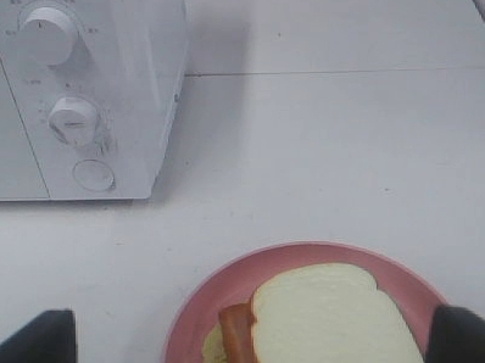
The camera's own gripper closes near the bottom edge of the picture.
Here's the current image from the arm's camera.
What does the arm have to do, in the gripper's frame, to bring its fingertips to the round door button seen at (49, 34)? I need it in centimetres. Use a full sentence. Answer: The fingertips need to go 13 cm to the left, 2 cm up and 34 cm forward.
Find: distance between gripper tips and the sandwich seen at (317, 357). I need it in centimetres. Tell me briefly. Answer: roughly 27 cm
how far is the pink plate seen at (230, 286) in front of gripper along the direction its pointing
I need it in centimetres. Tell me briefly. Answer: Approximately 30 cm.
